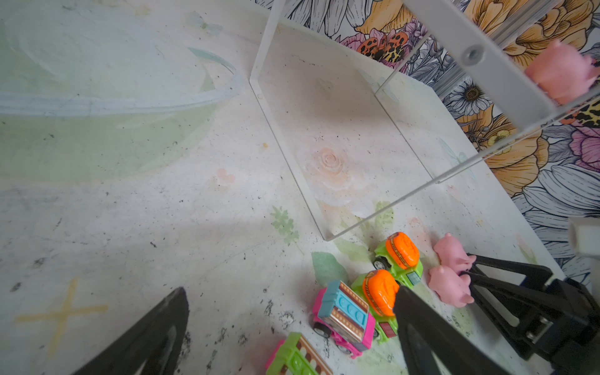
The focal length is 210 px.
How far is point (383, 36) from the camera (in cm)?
53.0
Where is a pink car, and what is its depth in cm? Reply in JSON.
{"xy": [323, 330], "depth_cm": 15.2}
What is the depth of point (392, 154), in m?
0.350
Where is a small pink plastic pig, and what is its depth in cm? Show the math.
Position in the image: (448, 284)
Edges: (445, 303), (456, 274)
Size in the image = √((456 − 445)² + (303 − 274)²) = 31 px
Physical size ≈ 3.3 cm
Distance = focal length × physical size / size in the image = 210 × 3.3 / 31 = 22.4 cm
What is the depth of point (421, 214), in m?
0.304
